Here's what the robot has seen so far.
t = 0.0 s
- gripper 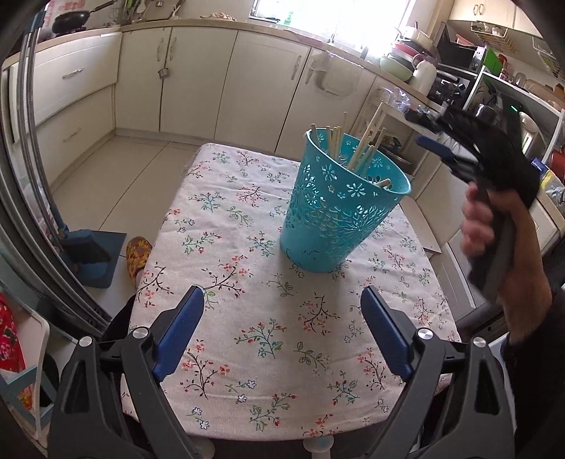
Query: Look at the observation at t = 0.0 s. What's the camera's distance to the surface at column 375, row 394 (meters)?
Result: 0.183
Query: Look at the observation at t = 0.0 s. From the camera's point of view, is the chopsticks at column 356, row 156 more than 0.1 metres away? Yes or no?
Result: yes
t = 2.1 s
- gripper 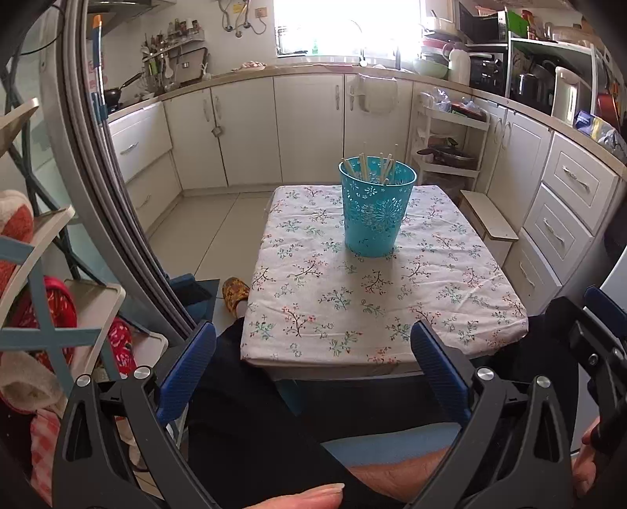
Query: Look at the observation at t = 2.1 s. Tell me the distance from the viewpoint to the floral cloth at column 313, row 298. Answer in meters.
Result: 0.383
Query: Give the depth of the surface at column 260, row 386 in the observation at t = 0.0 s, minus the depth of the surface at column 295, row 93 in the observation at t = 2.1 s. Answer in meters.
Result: -0.898
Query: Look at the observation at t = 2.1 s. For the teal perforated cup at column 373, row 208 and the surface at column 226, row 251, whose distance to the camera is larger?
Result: surface at column 226, row 251
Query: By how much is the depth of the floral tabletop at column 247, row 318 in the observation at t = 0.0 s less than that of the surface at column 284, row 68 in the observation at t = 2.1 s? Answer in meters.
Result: 0.749
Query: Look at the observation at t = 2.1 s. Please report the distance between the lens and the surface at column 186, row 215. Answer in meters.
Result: 1.386
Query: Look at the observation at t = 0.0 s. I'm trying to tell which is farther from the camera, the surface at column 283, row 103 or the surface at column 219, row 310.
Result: surface at column 283, row 103
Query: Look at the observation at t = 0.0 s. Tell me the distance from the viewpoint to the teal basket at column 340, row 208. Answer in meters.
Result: 0.208
